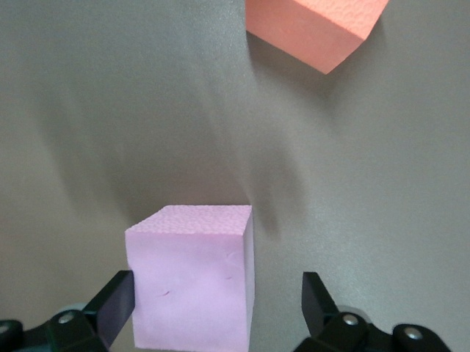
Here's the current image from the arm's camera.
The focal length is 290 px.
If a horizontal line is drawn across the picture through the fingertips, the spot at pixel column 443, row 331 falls below it.
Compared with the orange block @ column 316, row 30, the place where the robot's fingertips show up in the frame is lower.
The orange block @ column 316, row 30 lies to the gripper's right.
